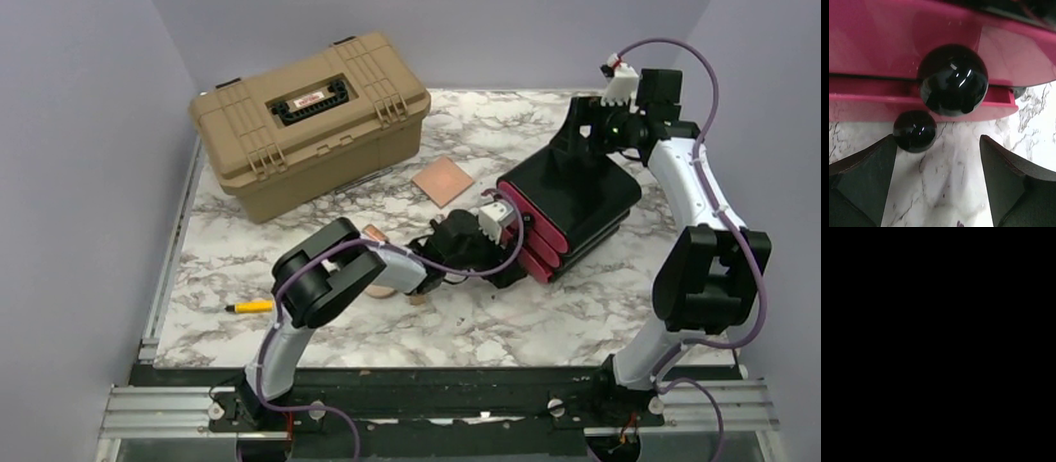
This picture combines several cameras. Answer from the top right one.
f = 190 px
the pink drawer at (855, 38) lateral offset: left by 2.5 cm
